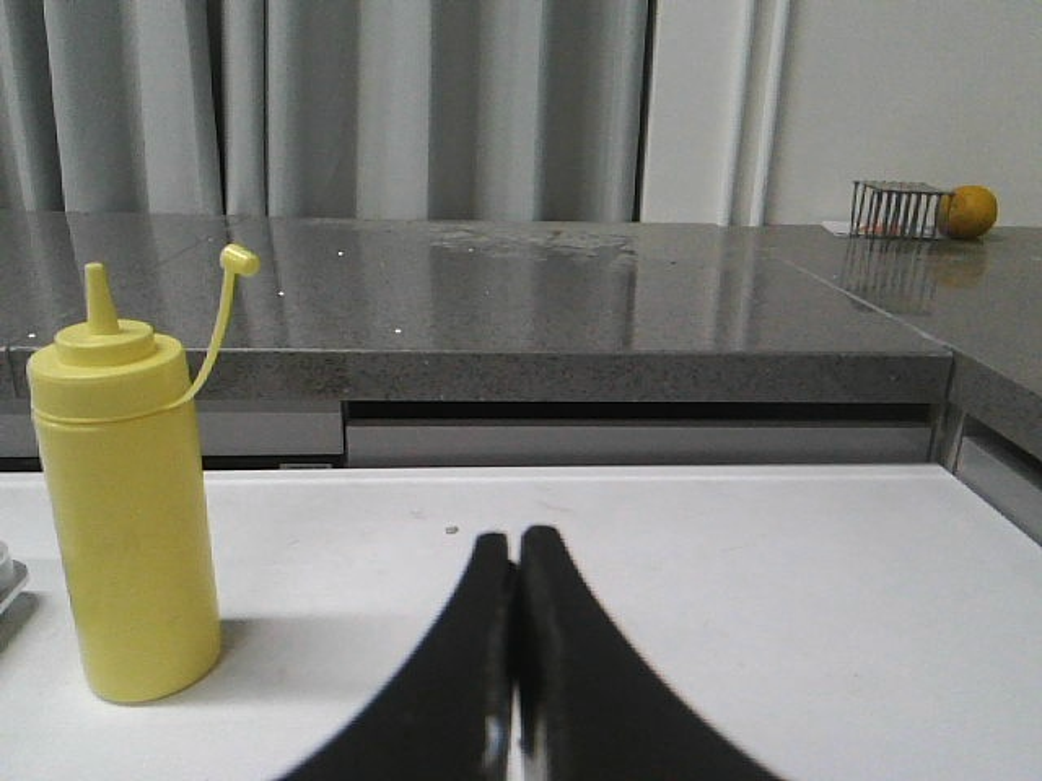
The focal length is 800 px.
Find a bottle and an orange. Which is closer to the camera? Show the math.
Bottle: pixel (122, 523), depth ≈ 34.0 cm
Orange: pixel (972, 210), depth ≈ 110.1 cm
Depths: 34.0 < 110.1
Closer: bottle
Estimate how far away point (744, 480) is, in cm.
60.6
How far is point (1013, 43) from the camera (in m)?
1.164
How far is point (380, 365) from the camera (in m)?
0.578
